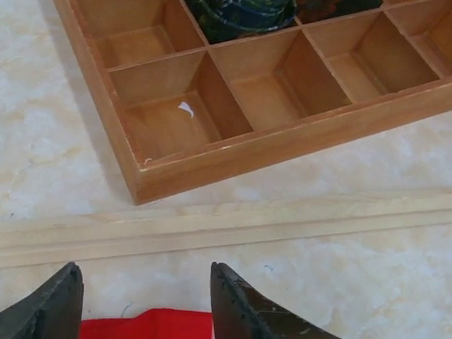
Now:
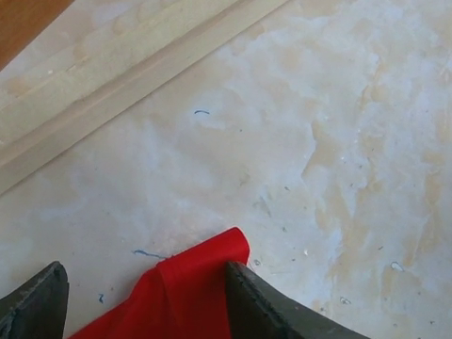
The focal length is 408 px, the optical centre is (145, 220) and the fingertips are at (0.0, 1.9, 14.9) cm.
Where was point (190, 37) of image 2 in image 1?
[276, 226]
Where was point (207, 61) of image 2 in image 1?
[286, 242]
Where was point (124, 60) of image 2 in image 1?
[235, 223]
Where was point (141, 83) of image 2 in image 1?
[238, 236]
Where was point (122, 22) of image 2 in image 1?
[244, 205]
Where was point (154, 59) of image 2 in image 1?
[250, 228]
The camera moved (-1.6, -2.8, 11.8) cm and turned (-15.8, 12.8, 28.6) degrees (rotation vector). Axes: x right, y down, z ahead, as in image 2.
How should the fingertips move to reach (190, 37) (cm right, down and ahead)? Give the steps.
Match in image 1: (276, 226)
Lens distortion: small
With the camera's turn undone = (276, 226) rotated by (15.8, -12.8, -28.6) degrees = (147, 75)
Parallax in x = 147 − 190 = -43 px
Pixels from centre = 147 − 145 = 2 px
Depth = (focal length × move right − pixels from centre × move ahead) ÷ parallax = (408 × (-1.6) − 2 × 11.8) ÷ (-43) = (-652.8 − 23.6) ÷ (-43) = -676.4 ÷ (-43) = 15.7 cm
Right of the camera = (x − centre x) × depth ÷ focal length = (190 − 145) × 15.7 ÷ 408 = 1.7 cm
Down from the camera = (y − centre y) × depth ÷ focal length = (37 − 220) × 15.7 ÷ 408 = -7.0 cm
Offset = (right, down, depth) − fingertips = (1.7, -7.0, 15.7) − (0.0, 1.9, 14.9) = (1.7, -8.9, 0.8) cm
Would closing now pinch that exact spot? no
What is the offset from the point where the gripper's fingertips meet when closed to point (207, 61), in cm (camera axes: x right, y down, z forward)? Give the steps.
Match in image 1: (286, 242)
Lens distortion: small
With the camera's turn undone = (286, 242) rotated by (15.8, -12.8, -28.6) degrees = (162, 85)
Parallax in x = 162 − 207 = -45 px
Pixels from centre = 162 − 145 = 17 px
Depth = (focal length × move right − pixels from centre × move ahead) ÷ parallax = (408 × (-1.6) − 17 × 11.8) ÷ (-45) = (-652.8 − 200.6) ÷ (-45) = -853.4 ÷ (-45) = 19.0 cm
Right of the camera = (x − centre x) × depth ÷ focal length = (207 − 145) × 19.0 ÷ 408 = 2.9 cm
Down from the camera = (y − centre y) × depth ÷ focal length = (61 − 220) × 19.0 ÷ 408 = -7.4 cm
Offset = (right, down, depth) − fingertips = (2.9, -7.4, 19.0) − (0.0, 1.9, 14.9) = (2.9, -9.3, 4.1) cm
Would closing now pinch that exact spot? no
